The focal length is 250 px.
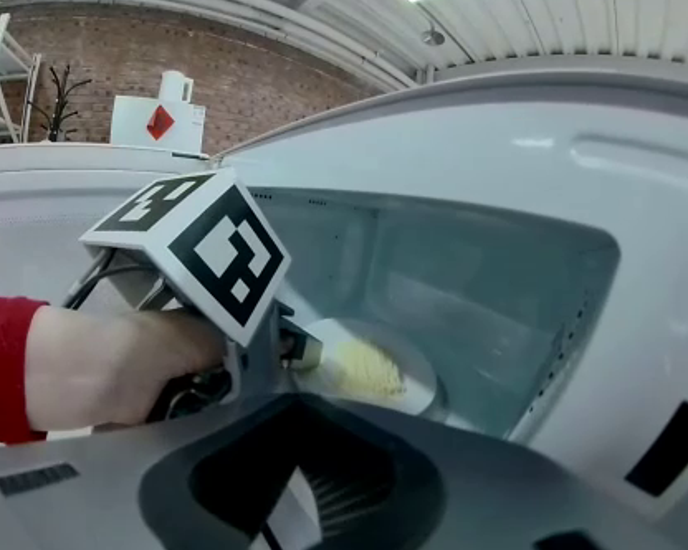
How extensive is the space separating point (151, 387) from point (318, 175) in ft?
0.400

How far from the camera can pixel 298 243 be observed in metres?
0.324

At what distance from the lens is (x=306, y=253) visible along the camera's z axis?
340 mm

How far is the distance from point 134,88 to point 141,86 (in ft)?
0.168

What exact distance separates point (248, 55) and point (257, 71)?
16.4 centimetres

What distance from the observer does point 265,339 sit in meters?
0.136

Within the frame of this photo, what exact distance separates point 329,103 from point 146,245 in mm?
2753

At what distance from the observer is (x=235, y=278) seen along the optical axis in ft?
0.346

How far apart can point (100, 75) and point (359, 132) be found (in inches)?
91.98

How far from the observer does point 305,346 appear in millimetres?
210

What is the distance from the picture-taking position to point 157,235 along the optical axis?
0.073 metres

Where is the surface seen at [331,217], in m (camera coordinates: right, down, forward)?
(-0.016, -0.081, 0.342)

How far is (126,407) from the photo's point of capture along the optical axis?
0.262ft

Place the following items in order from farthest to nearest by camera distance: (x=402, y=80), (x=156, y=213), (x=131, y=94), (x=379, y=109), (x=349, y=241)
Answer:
(x=402, y=80) > (x=131, y=94) > (x=349, y=241) > (x=156, y=213) > (x=379, y=109)

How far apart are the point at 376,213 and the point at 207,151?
1.922 metres

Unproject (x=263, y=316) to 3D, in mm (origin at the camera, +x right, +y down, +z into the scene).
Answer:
(-41, 22, 124)

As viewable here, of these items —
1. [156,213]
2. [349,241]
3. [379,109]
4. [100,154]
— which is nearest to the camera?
[379,109]

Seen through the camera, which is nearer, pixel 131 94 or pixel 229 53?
pixel 131 94

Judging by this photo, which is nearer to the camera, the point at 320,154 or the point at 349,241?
the point at 320,154

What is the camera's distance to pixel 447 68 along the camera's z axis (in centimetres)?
233.2

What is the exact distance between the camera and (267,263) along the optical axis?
0.410ft

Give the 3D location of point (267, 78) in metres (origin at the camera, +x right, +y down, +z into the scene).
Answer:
(-0.606, -1.728, 1.758)

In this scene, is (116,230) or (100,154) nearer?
(116,230)
